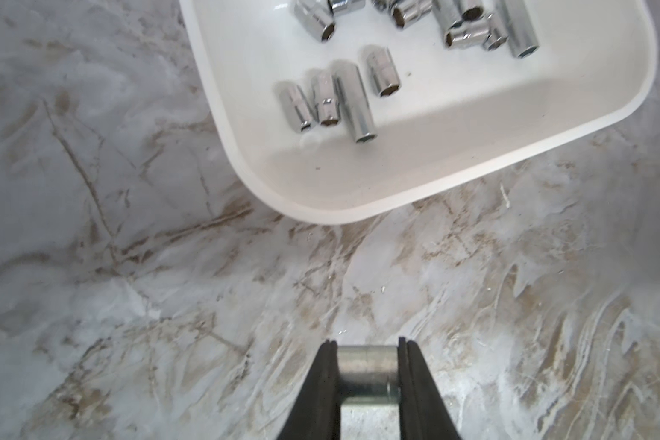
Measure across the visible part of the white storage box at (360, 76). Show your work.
Physical span ≈ 23.3 cm
Edges: (200, 76), (654, 76)
Apparent span = 654 − 200 = 454 px
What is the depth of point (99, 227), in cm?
17.2
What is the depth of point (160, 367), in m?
0.168
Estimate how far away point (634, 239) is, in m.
0.221
